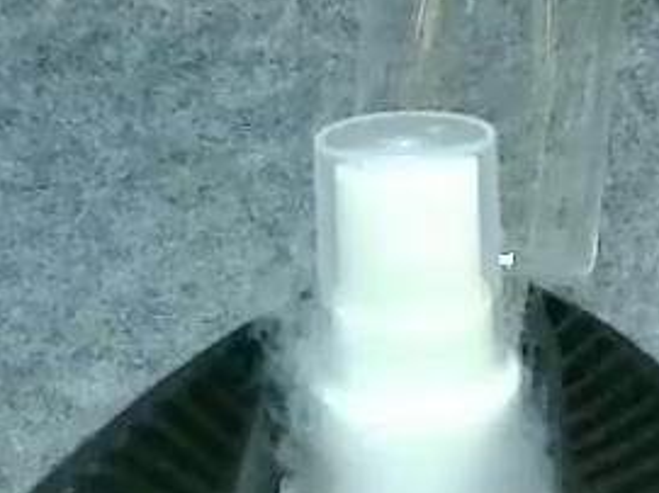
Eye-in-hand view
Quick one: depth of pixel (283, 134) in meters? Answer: 0.204 m.
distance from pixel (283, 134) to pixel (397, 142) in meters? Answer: 0.085 m.
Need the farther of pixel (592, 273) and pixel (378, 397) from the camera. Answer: Pixel (592, 273).
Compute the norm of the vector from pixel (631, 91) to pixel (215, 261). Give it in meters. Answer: 0.083 m.
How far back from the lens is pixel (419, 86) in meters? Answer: 0.200 m.
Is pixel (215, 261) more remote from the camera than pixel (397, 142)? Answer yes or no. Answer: Yes.
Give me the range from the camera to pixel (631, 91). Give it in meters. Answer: 0.194 m.
